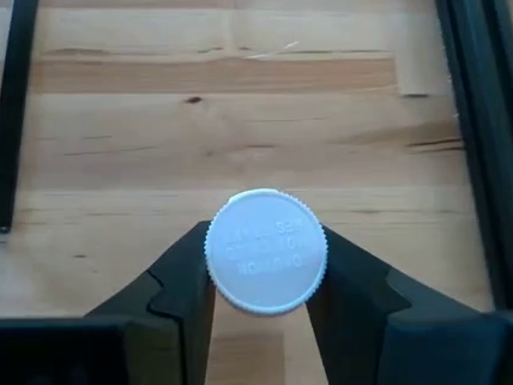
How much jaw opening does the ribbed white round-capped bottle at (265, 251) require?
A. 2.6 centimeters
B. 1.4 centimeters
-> A
